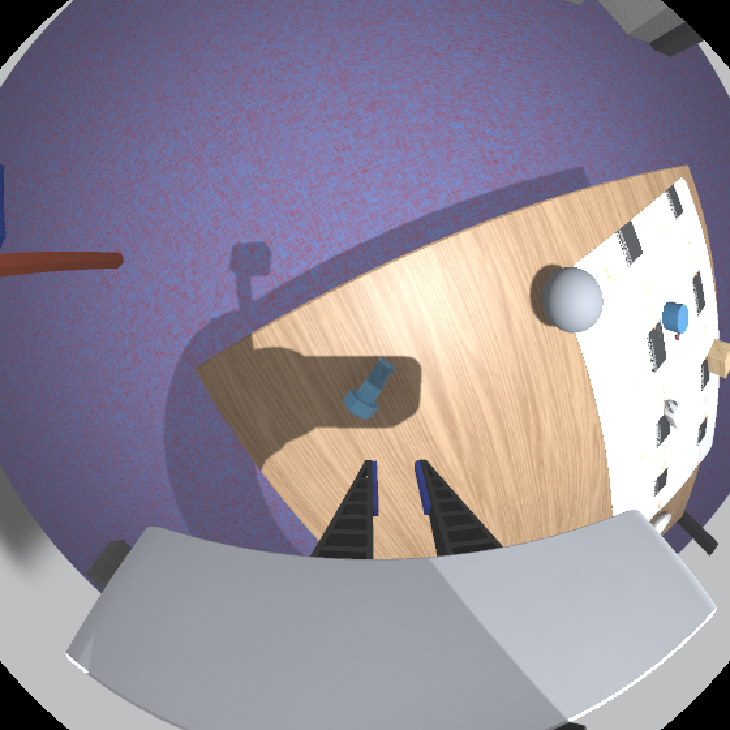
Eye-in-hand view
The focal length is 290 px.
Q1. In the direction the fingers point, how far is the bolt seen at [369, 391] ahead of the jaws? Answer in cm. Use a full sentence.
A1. The approach-axis offset between the TCP and the bolt seen at [369, 391] is 12 cm.

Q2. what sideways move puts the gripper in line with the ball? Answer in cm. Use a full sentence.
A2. Lining my fingers up with the ball takes a sideways move of 15 cm to the right.

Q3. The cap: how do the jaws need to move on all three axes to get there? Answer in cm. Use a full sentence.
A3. Relative to the jaws and in their own frame, the cap is 37 cm to the right, 7 cm up and 12 cm forward.

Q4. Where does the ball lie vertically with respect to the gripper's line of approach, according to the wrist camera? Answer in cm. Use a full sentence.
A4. Aligning the fingers with the ball, as seen in the wrist camera, takes a vertical move of 7 cm up.

